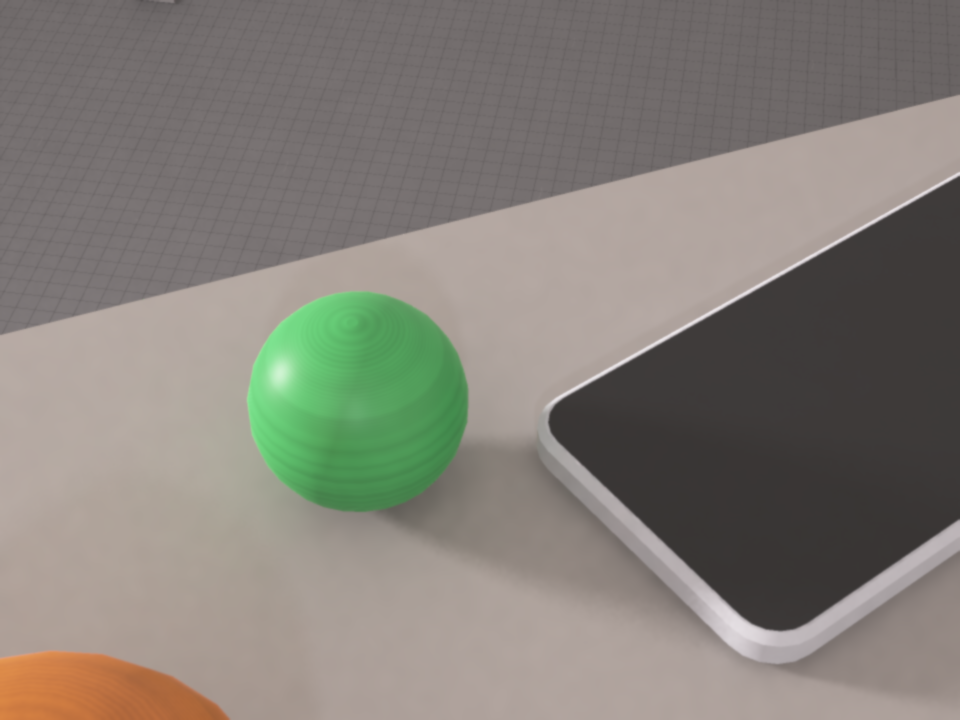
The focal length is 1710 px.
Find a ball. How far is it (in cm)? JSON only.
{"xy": [358, 401], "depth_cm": 28.9}
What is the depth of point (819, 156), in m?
0.389
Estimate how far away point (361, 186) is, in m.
2.020
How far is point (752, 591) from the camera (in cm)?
29.3
